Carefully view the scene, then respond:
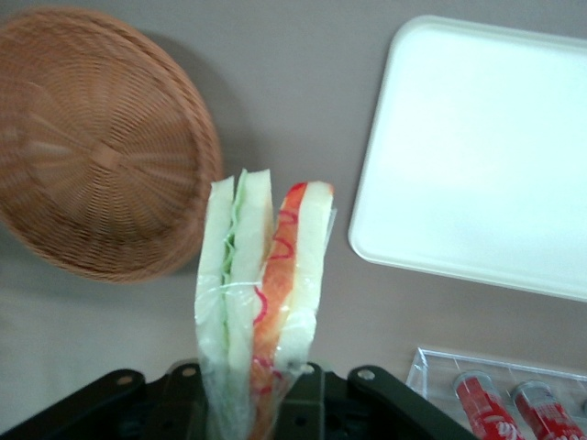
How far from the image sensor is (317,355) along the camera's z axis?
0.512 metres

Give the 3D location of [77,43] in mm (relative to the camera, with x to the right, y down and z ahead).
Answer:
(-223, -185, 361)

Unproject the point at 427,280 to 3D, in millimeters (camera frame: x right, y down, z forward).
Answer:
(168, 70, 453)

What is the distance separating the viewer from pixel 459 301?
0.459 metres

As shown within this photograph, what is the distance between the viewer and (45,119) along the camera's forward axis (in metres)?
0.411

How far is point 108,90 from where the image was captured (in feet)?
1.288

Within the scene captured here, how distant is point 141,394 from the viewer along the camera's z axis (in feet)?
0.345

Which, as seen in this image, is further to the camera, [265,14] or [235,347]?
[265,14]

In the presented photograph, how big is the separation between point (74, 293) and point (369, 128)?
47.0cm

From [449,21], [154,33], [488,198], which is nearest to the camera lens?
[449,21]

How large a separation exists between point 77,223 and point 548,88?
1.861ft

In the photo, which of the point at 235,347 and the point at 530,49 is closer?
the point at 235,347

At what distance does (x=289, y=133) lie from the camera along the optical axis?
0.404 metres

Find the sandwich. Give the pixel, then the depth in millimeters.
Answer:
(262, 293), 115 millimeters

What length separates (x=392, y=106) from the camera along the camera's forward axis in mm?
379

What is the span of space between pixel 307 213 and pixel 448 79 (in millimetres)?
316

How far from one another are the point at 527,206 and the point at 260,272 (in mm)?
400

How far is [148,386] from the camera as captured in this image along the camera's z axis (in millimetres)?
112
